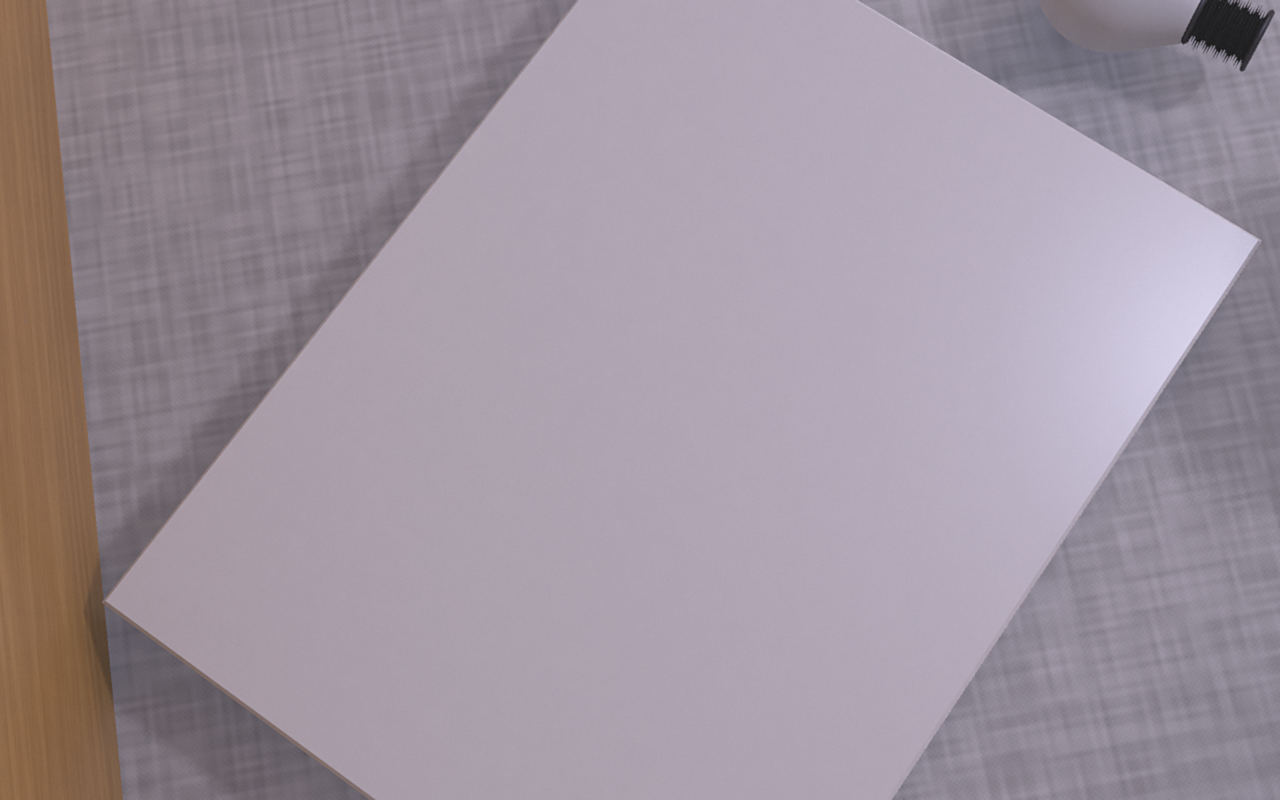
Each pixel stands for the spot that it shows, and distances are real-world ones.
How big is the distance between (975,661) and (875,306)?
86 mm

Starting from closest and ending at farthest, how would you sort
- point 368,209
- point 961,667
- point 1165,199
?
point 961,667, point 1165,199, point 368,209

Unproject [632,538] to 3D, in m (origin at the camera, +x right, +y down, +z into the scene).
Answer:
(-0.002, 0.031, 0.467)

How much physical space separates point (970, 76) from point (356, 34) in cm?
15.9

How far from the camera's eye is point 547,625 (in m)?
0.462

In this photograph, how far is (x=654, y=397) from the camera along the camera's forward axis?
47.7 centimetres

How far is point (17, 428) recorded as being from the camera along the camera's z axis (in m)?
0.448

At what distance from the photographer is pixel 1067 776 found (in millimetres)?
470

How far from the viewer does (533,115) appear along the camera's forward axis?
1.641 feet

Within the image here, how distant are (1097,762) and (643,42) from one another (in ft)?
0.664

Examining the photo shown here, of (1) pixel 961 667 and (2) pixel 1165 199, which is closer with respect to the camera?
(1) pixel 961 667

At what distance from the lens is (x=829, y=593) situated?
461 mm

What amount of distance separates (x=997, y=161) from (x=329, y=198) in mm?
167

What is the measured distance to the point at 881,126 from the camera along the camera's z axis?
1.625 ft

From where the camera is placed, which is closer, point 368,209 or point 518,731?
point 518,731

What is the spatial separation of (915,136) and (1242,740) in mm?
160

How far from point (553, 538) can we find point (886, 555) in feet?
0.247

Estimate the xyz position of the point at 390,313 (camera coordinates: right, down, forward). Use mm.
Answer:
(-59, -20, 486)

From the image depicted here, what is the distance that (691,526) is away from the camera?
46.7 centimetres

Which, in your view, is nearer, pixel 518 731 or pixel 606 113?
pixel 518 731

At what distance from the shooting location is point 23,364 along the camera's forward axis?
46.2 centimetres

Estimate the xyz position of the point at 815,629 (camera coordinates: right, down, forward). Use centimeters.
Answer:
(3.9, 5.1, 45.9)

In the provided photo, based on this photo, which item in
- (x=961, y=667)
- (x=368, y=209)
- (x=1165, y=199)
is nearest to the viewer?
(x=961, y=667)
